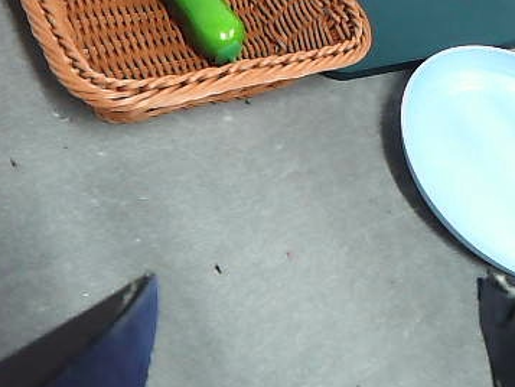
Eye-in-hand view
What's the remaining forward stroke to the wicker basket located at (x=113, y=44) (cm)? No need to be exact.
29 centimeters
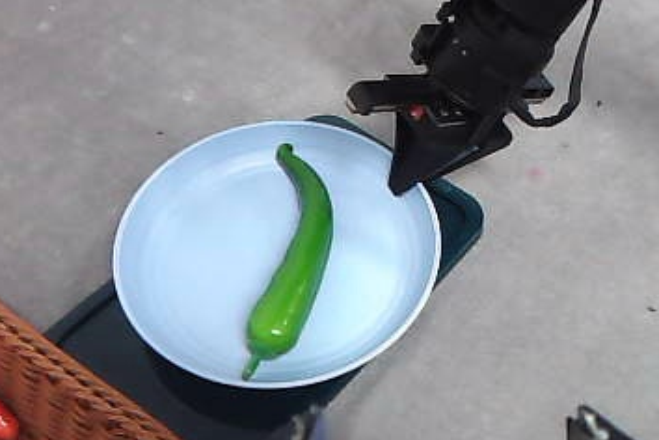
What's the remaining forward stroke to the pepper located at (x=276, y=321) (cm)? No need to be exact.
34 centimeters
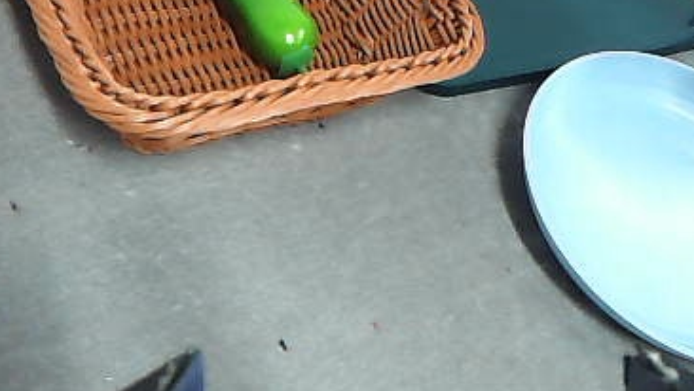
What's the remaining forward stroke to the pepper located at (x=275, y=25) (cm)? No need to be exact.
28 centimeters
